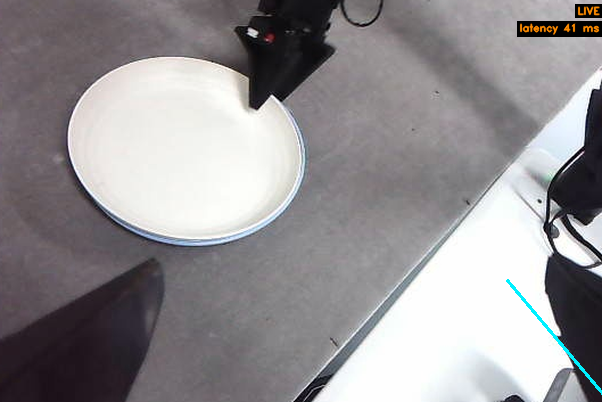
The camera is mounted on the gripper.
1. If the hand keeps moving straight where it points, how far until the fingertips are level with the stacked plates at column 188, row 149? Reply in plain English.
The stacked plates at column 188, row 149 lies ahead of the gripper tips, along the gripper axis, by 36.0 cm.
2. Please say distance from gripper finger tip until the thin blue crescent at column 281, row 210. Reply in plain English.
From the end effector fingertips to the thin blue crescent at column 281, row 210 it is 36.2 cm.
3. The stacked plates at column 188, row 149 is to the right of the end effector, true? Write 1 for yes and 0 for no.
0
